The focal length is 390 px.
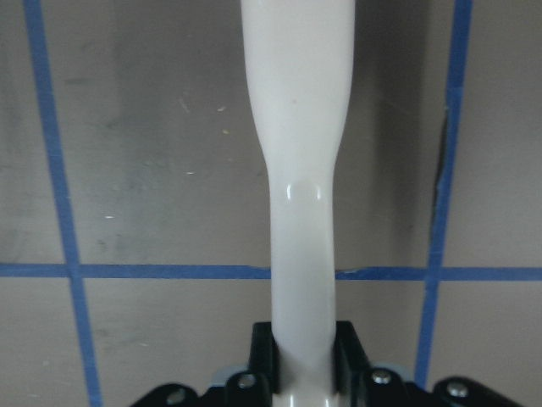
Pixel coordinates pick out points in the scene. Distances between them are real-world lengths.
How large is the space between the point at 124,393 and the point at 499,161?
0.302 m

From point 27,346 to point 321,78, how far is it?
278 millimetres

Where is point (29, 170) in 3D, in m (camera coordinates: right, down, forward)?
(-0.149, -0.022, 0.241)

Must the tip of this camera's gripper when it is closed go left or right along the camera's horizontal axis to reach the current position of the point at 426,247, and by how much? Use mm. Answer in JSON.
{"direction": "right", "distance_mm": 87}

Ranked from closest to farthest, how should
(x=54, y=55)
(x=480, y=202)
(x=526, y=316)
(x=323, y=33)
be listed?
(x=323, y=33)
(x=54, y=55)
(x=480, y=202)
(x=526, y=316)

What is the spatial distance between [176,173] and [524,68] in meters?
0.210

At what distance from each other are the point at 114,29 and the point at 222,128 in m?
0.079

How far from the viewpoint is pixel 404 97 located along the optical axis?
0.225 m

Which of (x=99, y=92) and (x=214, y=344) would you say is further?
(x=214, y=344)

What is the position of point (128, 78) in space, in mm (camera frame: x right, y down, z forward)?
(-83, -73, 225)

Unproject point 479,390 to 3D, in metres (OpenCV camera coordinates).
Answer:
(0.055, 0.049, 0.103)

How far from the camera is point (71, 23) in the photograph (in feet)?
0.711

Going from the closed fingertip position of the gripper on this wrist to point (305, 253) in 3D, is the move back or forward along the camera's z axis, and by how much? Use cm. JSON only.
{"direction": "back", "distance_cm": 2.2}

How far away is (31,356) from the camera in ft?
0.920

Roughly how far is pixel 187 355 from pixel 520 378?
0.242 meters

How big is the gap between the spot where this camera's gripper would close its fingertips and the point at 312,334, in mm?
26

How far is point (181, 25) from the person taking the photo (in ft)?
0.712

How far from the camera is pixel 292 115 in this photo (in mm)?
137

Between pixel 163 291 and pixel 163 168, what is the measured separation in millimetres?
84

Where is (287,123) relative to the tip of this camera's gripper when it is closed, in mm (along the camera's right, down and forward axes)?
(-7, -86, -23)

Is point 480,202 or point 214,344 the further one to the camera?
point 214,344

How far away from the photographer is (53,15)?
21.6cm

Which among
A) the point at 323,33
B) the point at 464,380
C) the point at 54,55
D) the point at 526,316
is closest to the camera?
the point at 464,380

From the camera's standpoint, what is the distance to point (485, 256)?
256 mm

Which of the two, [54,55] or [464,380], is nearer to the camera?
[464,380]

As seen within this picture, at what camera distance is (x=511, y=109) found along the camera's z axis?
22.8cm

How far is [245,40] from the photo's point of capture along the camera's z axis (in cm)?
14.6
